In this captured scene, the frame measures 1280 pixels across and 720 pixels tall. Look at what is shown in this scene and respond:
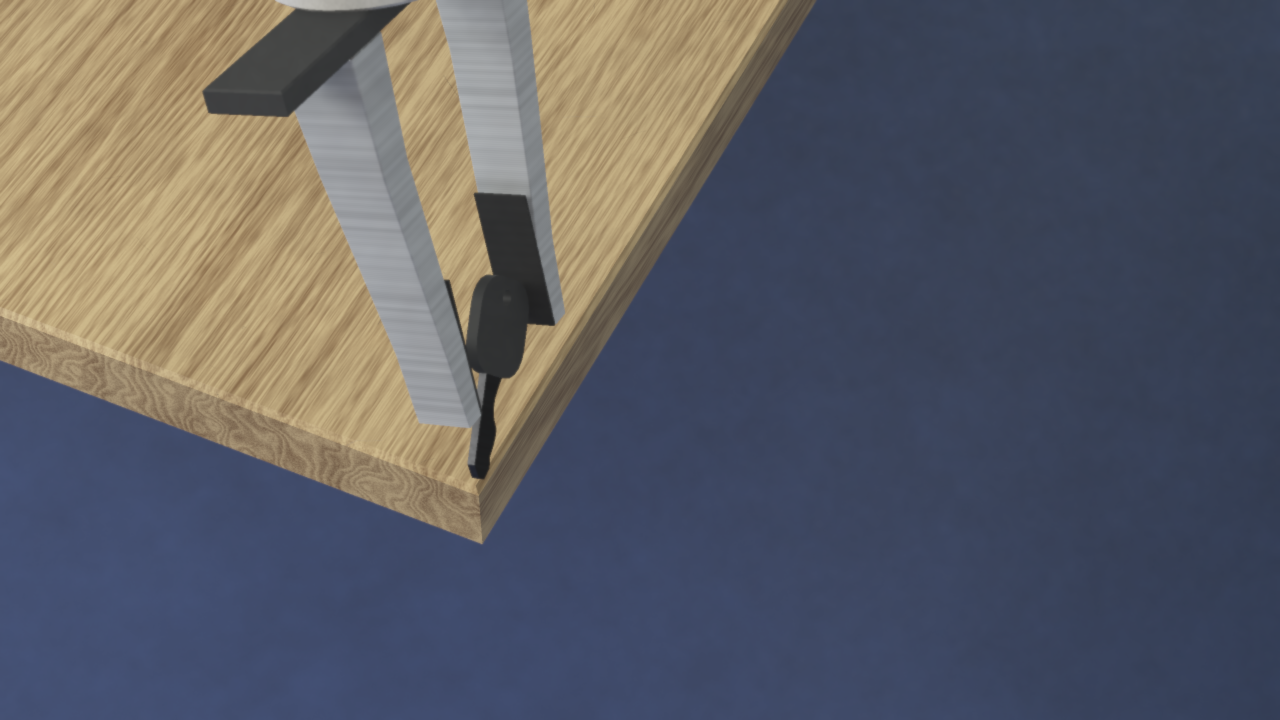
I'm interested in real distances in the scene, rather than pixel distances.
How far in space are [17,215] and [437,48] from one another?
0.522 feet

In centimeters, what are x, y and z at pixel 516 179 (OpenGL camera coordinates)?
(-3.0, 4.4, -67.1)

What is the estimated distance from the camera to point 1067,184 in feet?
6.09

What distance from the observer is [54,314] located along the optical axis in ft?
2.96

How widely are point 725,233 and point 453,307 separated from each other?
3.909 feet

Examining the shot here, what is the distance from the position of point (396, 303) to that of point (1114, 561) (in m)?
1.09

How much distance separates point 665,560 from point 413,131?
29.02 inches

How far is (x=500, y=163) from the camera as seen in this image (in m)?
0.67

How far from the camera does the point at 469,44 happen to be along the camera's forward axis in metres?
0.66

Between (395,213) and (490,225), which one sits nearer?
(395,213)

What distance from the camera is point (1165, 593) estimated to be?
1.64 metres

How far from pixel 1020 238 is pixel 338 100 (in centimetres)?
126.6

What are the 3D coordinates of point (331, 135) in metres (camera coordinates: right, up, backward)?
(-0.067, 0.049, -0.606)

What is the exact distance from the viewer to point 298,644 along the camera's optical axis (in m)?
1.62

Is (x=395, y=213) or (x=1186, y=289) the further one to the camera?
(x=1186, y=289)

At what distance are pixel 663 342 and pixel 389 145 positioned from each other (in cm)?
116.3

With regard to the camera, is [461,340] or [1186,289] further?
[1186,289]

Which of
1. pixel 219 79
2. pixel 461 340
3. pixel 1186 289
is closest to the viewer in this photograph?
pixel 219 79

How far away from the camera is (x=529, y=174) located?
669 millimetres

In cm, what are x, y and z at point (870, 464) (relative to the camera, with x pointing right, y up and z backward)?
(14.2, -6.4, -170.5)

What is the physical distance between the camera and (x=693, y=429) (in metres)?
1.72

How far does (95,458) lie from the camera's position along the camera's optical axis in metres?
1.71

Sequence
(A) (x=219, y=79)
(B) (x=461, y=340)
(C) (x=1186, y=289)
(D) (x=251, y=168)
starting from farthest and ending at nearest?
(C) (x=1186, y=289) > (D) (x=251, y=168) > (B) (x=461, y=340) > (A) (x=219, y=79)
